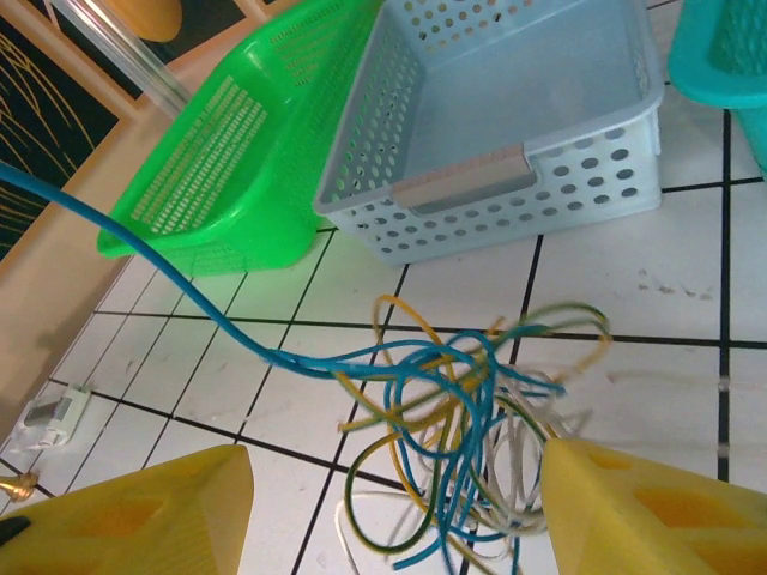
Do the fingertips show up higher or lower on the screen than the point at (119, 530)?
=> higher
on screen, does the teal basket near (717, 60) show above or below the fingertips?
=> above
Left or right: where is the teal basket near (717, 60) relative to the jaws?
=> right
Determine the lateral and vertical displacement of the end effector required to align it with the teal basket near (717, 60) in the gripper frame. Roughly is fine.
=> 13cm right, 7cm up
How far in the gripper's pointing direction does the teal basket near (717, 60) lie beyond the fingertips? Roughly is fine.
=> 14cm
